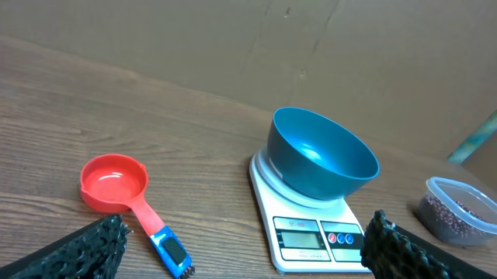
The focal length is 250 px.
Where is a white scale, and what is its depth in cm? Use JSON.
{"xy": [314, 232], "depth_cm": 32.2}
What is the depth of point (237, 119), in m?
0.549
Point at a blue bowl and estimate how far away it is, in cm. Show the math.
Location: (309, 170)
Edge pixels: (269, 132), (365, 182)
Size in pixels = √((365 − 269)² + (182 − 132)²) = 108 px
Real size ≈ 13.7 cm
Distance from the camera = focal length × real size ÷ size in pixels = 250 × 13.7 ÷ 108 = 31.7 cm
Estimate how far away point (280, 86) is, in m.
0.641
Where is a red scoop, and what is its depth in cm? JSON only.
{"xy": [114, 178], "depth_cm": 28.2}
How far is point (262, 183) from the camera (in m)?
0.359
